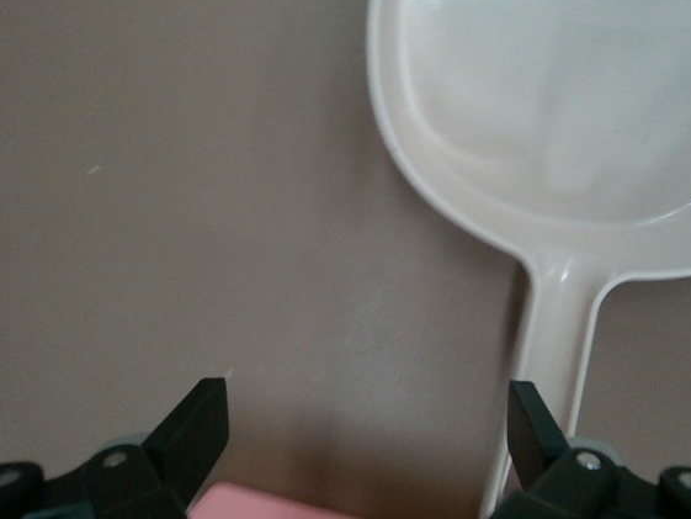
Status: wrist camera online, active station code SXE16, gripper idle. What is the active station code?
SXE16
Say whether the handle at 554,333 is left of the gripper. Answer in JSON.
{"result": false}
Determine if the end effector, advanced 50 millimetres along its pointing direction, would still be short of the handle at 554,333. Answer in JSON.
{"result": true}
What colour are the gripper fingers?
Black.
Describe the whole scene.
A white, rounded pan-like object with a handle lies on a plain grey-brown surface, partly out of frame on the right. Two black gripper fingers reach in from the bottom corners. Part of a smooth pink object shows at the bottom edge between them.
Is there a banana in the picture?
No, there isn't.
